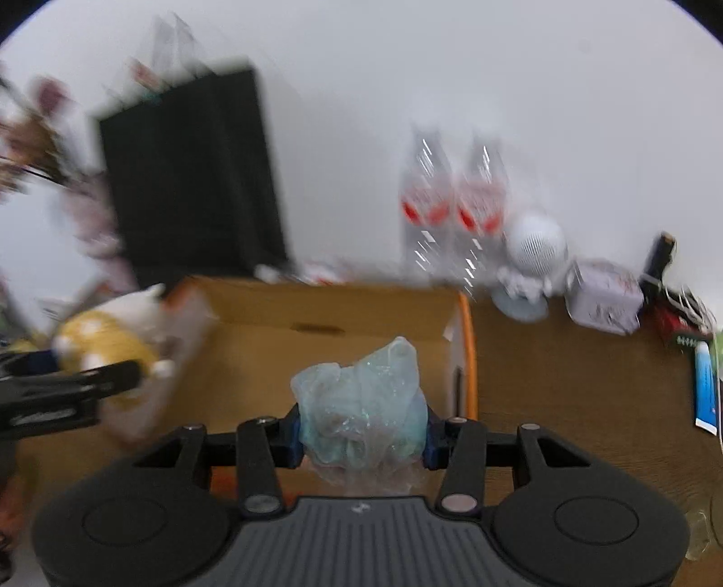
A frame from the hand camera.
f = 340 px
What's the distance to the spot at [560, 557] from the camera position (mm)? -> 37 millimetres
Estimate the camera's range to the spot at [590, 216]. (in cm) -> 37.2 centimetres
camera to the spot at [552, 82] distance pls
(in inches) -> 10.7 inches
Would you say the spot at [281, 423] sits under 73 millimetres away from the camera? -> Nope
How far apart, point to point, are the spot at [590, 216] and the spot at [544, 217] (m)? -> 0.095 metres
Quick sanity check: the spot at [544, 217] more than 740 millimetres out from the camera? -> Nope
